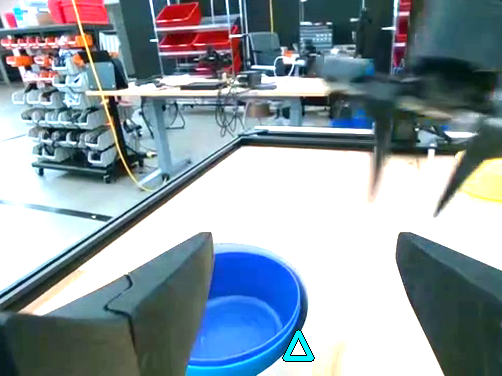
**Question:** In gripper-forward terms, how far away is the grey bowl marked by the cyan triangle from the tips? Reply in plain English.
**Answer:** The axial distance from the jaws to the grey bowl marked by the cyan triangle is 0.084 m.

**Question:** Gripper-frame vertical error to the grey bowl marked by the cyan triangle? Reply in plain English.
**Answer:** Measured in the wrist cam image, the grey bowl marked by the cyan triangle's vertical distance from the end effector's aim line is 0.122 m down.

